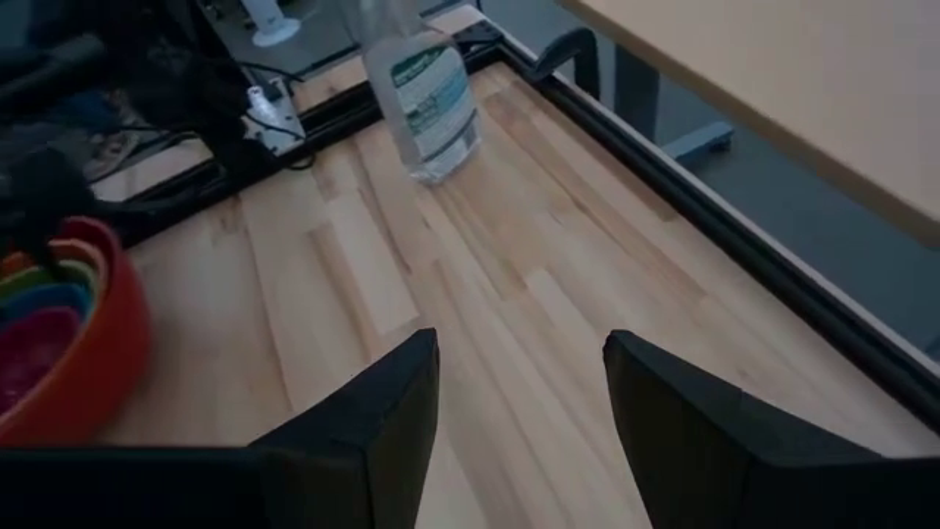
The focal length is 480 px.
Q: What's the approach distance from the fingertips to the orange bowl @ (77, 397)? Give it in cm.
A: 21.8 cm
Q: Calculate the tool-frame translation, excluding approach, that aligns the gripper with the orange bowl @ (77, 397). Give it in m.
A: 0.326 m to the left and 0.173 m down
